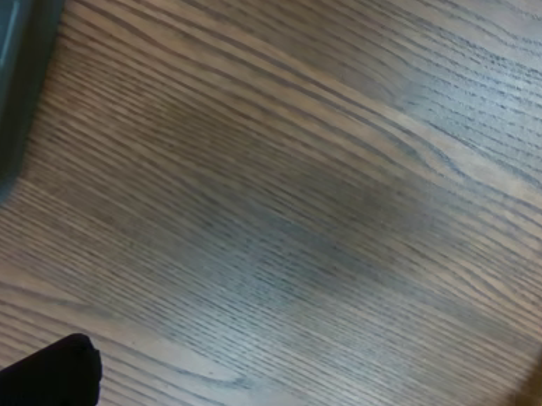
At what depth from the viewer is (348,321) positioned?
228 millimetres

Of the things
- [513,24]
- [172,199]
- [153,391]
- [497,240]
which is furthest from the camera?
[153,391]

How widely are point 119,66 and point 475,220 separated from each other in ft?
0.586

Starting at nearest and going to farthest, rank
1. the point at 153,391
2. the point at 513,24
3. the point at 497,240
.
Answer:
the point at 513,24, the point at 497,240, the point at 153,391

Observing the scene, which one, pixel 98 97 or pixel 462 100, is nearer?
pixel 462 100

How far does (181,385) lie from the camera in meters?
0.257

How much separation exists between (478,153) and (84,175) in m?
0.187

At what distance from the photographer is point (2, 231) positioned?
25.1 centimetres

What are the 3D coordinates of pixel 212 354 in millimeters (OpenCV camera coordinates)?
(-30, 80, 248)

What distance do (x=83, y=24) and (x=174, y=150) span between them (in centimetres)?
6.7

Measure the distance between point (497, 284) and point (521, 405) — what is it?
0.234ft

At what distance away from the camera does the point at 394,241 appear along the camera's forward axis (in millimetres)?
213

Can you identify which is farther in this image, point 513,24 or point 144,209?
point 144,209

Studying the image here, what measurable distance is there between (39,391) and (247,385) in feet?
0.586

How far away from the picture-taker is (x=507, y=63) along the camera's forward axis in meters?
0.183

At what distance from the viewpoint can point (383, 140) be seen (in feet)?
0.663

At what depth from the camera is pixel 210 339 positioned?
24.6 centimetres

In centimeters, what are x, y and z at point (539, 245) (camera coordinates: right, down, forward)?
(12.8, 2.0, 20.0)

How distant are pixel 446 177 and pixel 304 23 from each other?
93 mm

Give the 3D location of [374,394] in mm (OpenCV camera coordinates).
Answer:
(55, 102, 236)

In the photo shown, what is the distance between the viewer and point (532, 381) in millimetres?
217

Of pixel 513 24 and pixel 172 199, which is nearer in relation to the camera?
pixel 513 24

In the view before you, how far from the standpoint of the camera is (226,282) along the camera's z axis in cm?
23.5
